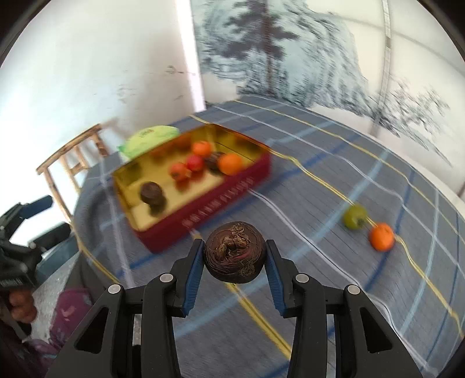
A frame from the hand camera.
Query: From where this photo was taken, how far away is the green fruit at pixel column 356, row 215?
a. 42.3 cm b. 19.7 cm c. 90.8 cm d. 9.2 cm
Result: b. 19.7 cm
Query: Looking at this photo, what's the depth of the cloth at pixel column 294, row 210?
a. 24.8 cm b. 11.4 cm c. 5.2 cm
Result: a. 24.8 cm
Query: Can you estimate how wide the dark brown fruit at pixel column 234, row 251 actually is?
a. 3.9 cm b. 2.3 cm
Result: a. 3.9 cm
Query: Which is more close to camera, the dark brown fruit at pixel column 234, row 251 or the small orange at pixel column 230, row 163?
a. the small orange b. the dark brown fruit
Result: b. the dark brown fruit
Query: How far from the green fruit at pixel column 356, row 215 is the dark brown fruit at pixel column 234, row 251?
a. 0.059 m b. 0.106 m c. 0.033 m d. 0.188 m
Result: d. 0.188 m
